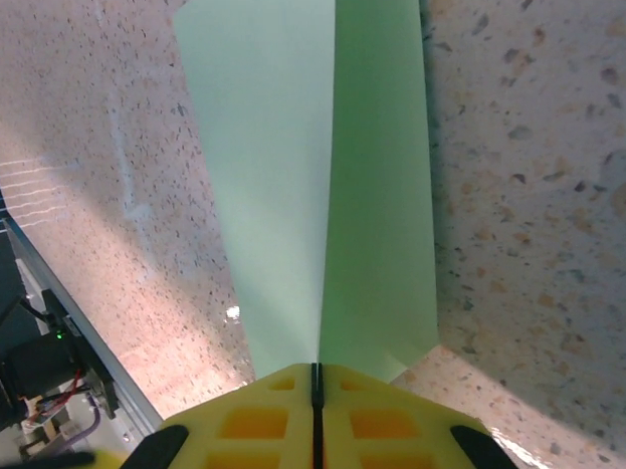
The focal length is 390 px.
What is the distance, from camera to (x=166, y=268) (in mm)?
210

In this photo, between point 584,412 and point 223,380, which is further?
point 223,380

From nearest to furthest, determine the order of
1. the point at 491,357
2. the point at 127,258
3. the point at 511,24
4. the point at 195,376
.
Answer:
the point at 511,24 < the point at 491,357 < the point at 195,376 < the point at 127,258

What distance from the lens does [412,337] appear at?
9.7 centimetres

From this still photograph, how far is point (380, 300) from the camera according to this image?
0.094 meters

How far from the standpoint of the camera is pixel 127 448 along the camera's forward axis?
45.3cm

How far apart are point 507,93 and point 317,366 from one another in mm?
66

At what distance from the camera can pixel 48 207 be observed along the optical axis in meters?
0.373

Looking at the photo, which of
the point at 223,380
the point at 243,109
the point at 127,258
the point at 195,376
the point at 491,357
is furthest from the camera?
the point at 127,258

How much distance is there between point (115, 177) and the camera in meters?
0.223

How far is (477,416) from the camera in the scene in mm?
97

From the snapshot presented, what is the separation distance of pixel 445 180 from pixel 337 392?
0.160 ft

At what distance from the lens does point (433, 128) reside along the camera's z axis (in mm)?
83

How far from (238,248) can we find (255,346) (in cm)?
4.4

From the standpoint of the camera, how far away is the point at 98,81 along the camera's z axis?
197 millimetres

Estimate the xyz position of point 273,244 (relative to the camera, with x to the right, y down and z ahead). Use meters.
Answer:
(-0.013, 0.003, 0.132)

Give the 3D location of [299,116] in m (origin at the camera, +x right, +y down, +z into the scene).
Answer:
(-0.003, -0.031, 0.103)

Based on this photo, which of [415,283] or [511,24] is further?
[415,283]

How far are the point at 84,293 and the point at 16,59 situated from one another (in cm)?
20.5

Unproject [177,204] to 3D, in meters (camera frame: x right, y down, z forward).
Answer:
(-0.061, -0.014, 0.177)

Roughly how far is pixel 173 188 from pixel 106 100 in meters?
0.068

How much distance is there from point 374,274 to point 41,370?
48.1 cm

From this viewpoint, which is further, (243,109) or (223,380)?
(223,380)
